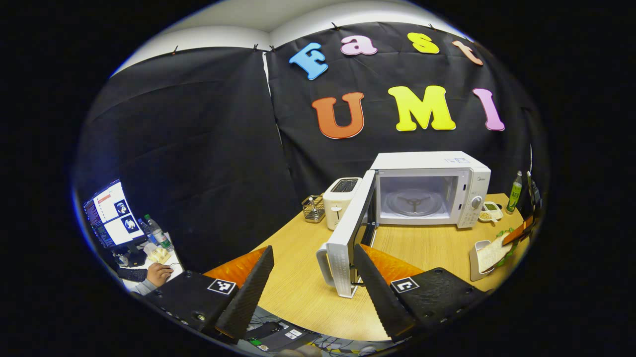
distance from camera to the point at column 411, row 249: 0.379 m
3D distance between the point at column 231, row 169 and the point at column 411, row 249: 0.898 m
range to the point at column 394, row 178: 0.476 m
